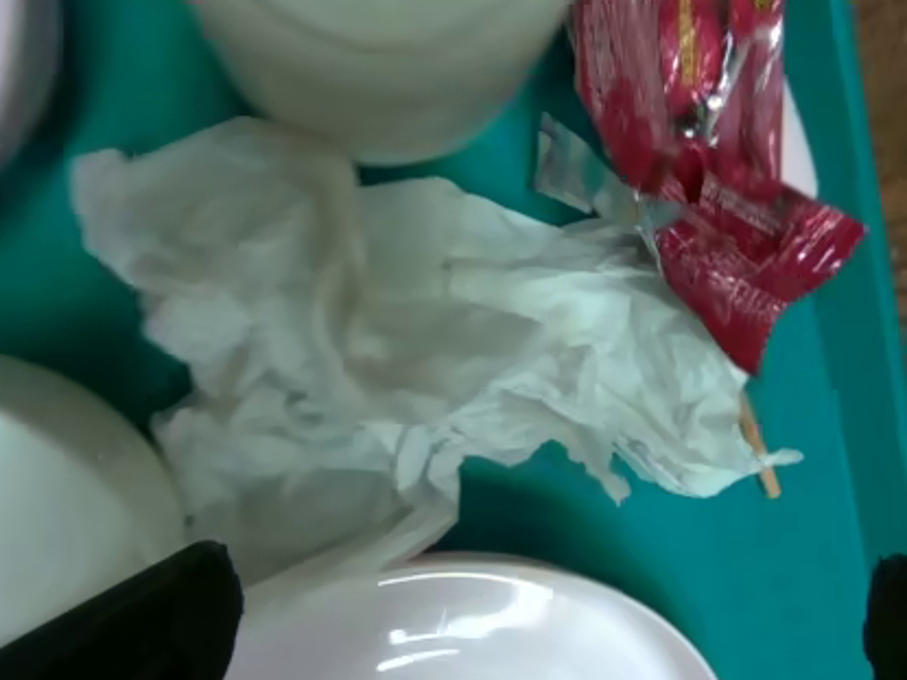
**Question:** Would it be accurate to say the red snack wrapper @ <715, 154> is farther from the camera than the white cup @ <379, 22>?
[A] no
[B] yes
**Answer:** [B] yes

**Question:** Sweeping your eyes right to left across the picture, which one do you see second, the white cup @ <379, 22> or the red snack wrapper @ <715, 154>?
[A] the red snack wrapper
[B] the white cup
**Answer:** [B] the white cup

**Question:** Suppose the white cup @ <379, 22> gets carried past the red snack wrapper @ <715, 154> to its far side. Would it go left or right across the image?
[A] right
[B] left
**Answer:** [A] right

